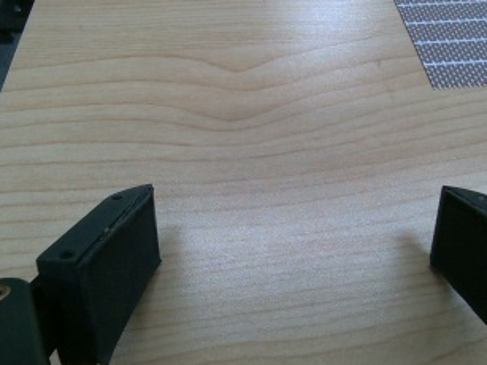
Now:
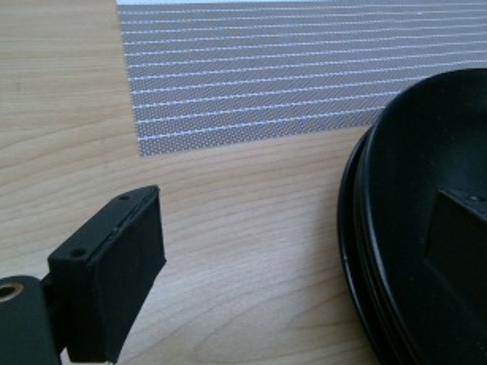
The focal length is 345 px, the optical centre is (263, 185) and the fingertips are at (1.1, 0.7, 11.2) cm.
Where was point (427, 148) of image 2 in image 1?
out of view
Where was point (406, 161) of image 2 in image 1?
out of view
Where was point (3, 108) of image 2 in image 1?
[252, 17]
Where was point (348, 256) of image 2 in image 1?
out of view
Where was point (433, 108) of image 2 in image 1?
out of view
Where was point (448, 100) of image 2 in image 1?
out of view
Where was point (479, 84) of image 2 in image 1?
out of view
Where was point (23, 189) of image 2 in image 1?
[297, 116]
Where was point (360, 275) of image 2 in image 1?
out of view
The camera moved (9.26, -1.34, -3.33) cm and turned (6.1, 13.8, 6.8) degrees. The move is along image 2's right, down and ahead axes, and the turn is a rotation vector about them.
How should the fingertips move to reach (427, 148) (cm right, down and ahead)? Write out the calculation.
Same point in image 1: out of view, so can't triangulate
Depth ≈ 17.4 cm
Right of the camera = (x − centre x) × depth ÷ focal length = (427 − 263) × 17.4 ÷ 345 = 8.3 cm
Down from the camera = (y − centre y) × depth ÷ focal length = (148 − 185) × 17.4 ÷ 345 = -1.9 cm
From the fingertips = (right, down, depth) − fingertips = (8.3, -1.9, 17.4) − (1.1, 0.7, 11.2) = (7.2, -2.6, 6.2) cm
Between the fingers? no
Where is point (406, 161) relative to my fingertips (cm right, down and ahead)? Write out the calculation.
Same point in image 1: out of view, so can't triangulate
Depth ≈ 16.5 cm
Right of the camera = (x − centre x) × depth ÷ focal length = (406 − 263) × 16.5 ÷ 345 = 6.8 cm
Down from the camera = (y − centre y) × depth ÷ focal length = (161 − 185) × 16.5 ÷ 345 = -1.1 cm
From the fingertips = (right, down, depth) − fingertips = (6.8, -1.1, 16.5) − (1.1, 0.7, 11.2) = (5.7, -1.8, 5.3) cm
Between the fingers? no
